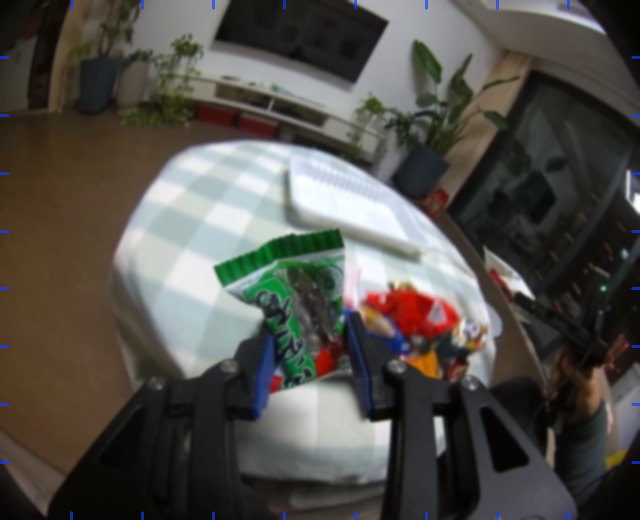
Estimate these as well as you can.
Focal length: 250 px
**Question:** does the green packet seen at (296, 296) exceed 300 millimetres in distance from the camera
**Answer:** no

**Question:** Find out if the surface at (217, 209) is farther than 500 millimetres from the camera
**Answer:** no

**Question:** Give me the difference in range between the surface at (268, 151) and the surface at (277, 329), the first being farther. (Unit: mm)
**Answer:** Roughly 451 millimetres.

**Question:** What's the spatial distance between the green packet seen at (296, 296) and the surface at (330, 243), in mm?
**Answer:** Looks like 31 millimetres.

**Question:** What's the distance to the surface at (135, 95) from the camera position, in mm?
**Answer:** The depth is 1395 millimetres.

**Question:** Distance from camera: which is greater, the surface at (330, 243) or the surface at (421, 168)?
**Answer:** It's the surface at (421, 168).

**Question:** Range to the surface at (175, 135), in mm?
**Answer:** 1515 millimetres.

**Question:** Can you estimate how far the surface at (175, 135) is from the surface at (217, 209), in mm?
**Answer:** About 1731 millimetres apart.

